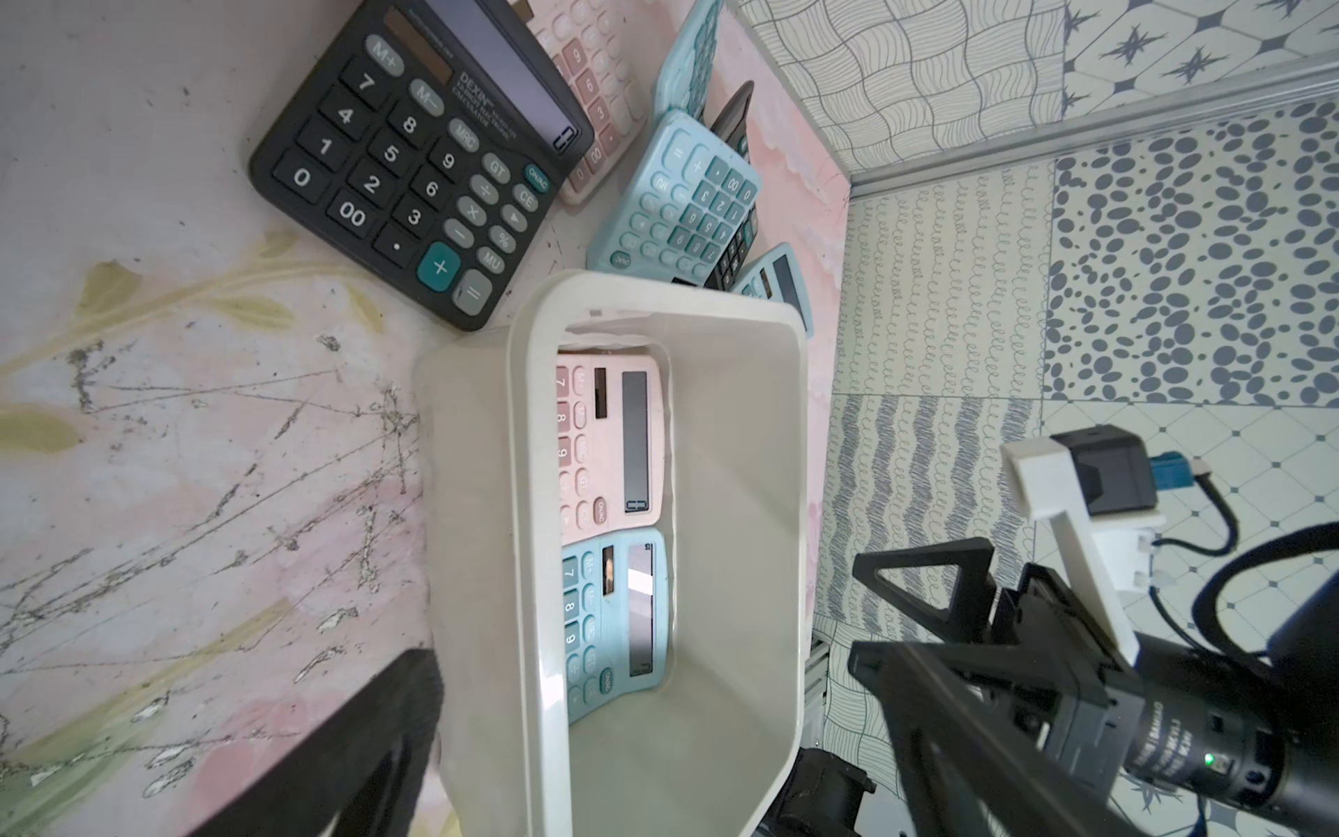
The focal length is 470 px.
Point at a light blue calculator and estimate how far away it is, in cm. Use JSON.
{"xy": [616, 568], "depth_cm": 34.2}
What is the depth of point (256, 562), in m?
0.211
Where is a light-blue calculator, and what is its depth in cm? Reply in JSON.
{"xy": [690, 196], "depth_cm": 33.7}
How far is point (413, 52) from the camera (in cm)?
22.8
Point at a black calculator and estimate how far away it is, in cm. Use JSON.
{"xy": [425, 144], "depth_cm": 23.8}
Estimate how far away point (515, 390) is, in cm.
15.4
